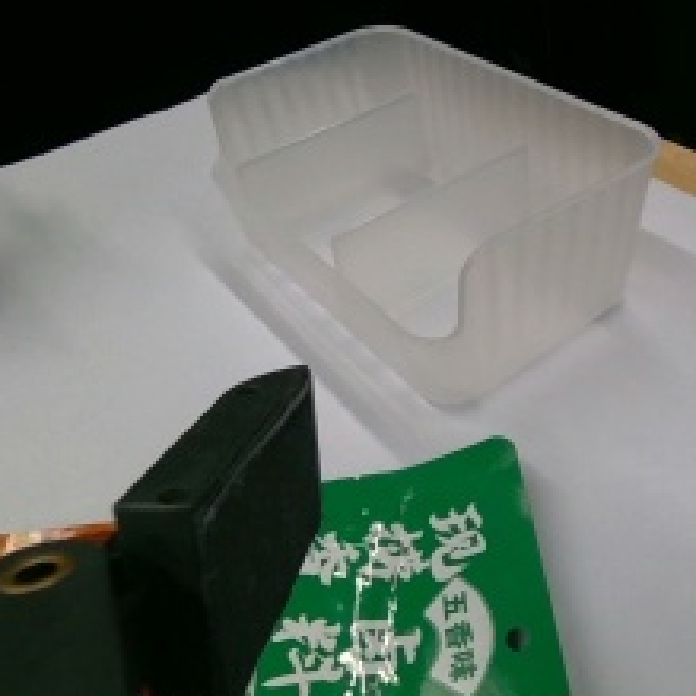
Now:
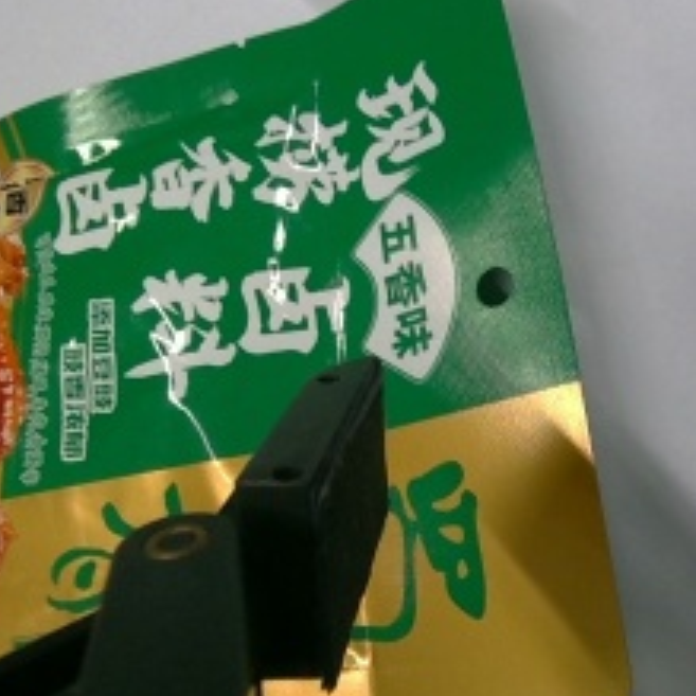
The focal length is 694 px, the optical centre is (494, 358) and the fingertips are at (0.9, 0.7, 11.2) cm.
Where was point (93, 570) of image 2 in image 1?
out of view
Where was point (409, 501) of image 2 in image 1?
out of view
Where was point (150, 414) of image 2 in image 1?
out of view
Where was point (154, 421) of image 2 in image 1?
out of view
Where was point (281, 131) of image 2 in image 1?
[379, 533]
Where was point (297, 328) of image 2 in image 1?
[383, 659]
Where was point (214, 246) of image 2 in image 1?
[332, 601]
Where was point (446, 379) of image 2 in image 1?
out of view
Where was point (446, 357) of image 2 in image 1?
[485, 683]
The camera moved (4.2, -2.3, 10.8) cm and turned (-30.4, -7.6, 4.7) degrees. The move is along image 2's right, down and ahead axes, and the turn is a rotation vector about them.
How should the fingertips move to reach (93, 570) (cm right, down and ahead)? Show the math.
Same point in image 1: out of view, so can't triangulate
Estimated depth ≈ 14.7 cm
Right of the camera = (x - centre x) · depth / focal length = (93 - 494) · 14.7 / 694 = -8.5 cm
Down from the camera = (y - centre y) · depth / focal length = (570 - 358) · 14.7 / 694 = 4.5 cm
Offset = (right, down, depth) - fingertips = (-8.5, 4.5, 14.7) - (0.9, 0.7, 11.2) = (-9.4, 3.8, 3.5) cm
If I closed now, would that point be between the fingertips? no
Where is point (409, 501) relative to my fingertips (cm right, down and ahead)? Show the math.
Same point in image 1: out of view, so can't triangulate
Estimated depth ≈ 13.5 cm
Right of the camera = (x - centre x) · depth / focal length = (409 - 494) · 13.5 / 694 = -1.7 cm
Down from the camera = (y - centre y) · depth / focal length = (501 - 358) · 13.5 / 694 = 2.8 cm
Offset = (right, down, depth) - fingertips = (-1.7, 2.8, 13.5) - (0.9, 0.7, 11.2) = (-2.6, 2.1, 2.3) cm
If I closed now, would that point be between the fingertips? no
